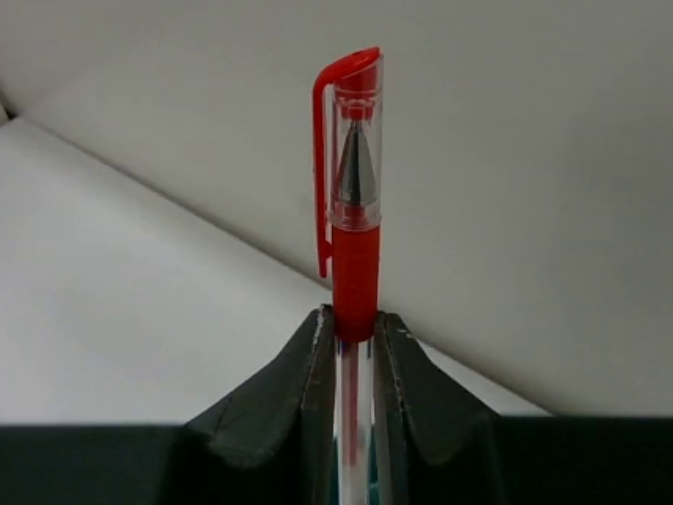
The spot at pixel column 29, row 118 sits 76.3 centimetres from the camera.
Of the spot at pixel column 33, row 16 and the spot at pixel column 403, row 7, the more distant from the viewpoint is the spot at pixel column 33, row 16.
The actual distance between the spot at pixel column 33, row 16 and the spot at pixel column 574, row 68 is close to 53.0 centimetres.
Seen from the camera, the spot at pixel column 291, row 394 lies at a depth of 9.3 centimetres.
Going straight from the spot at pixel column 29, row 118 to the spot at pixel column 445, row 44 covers 63.4 centimetres.
